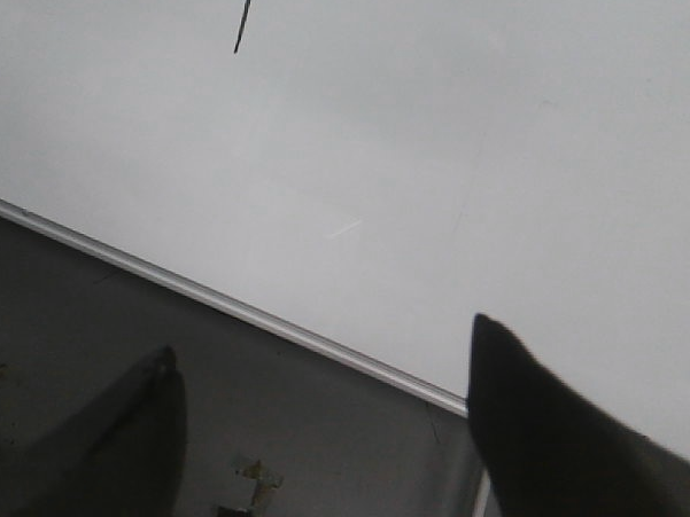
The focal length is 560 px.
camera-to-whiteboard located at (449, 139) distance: 37.5 centimeters.
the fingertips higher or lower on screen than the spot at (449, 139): Lower.
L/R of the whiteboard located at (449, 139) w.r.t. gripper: Right.
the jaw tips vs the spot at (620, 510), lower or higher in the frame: Higher.
